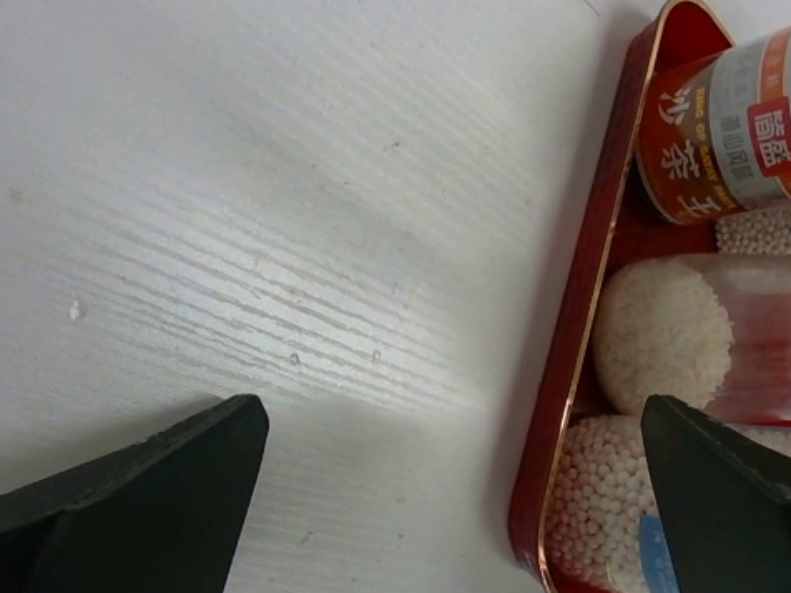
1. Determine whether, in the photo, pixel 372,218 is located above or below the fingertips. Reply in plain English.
In the photo, pixel 372,218 is above the fingertips.
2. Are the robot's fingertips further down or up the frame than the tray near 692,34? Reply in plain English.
In the frame, the robot's fingertips appear further down.
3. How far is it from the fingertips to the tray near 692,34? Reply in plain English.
It measures 21.3 cm.
